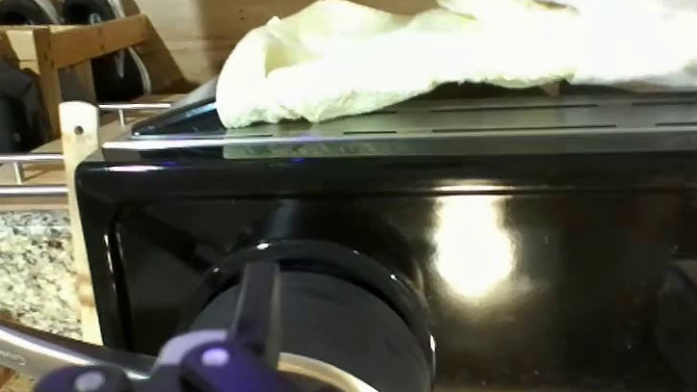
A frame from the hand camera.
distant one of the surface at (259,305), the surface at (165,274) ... surface at (165,274)
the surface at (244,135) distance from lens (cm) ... 51.4
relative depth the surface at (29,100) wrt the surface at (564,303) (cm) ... 43.1
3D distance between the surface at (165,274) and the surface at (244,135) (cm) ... 11.5
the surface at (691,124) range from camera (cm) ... 48.6
